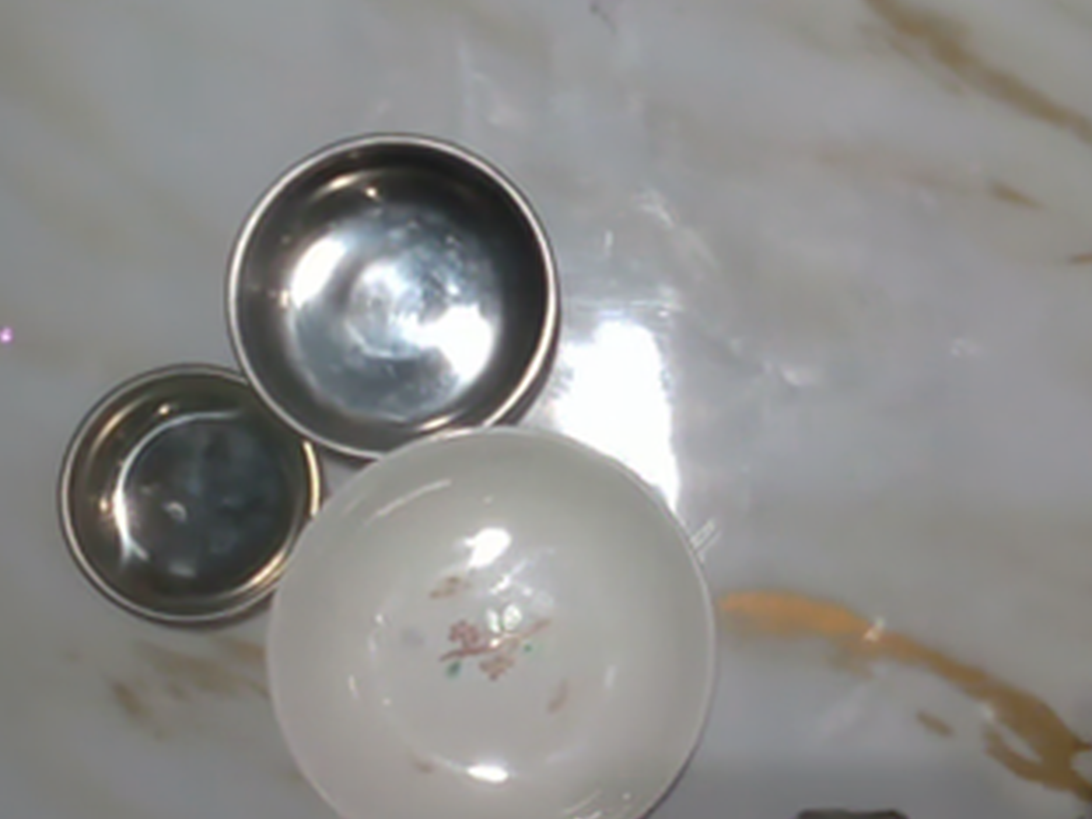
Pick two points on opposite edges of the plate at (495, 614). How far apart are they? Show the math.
True span ≈ 10.3 cm
Edge pixels: (271, 651), (712, 651)
Span in pixels = 712 − 271 = 441 px
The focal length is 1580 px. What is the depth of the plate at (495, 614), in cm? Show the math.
Depth = focal length × true span ÷ span in pixels = 1580 × 10.3 ÷ 441 = 36.9 cm
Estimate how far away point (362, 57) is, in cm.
39.1
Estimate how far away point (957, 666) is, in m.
0.376
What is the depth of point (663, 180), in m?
0.388
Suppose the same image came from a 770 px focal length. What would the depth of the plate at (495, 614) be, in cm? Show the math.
Depth = focal length × true span ÷ span in pixels = 770 × 10.3 ÷ 441 = 18.0 cm
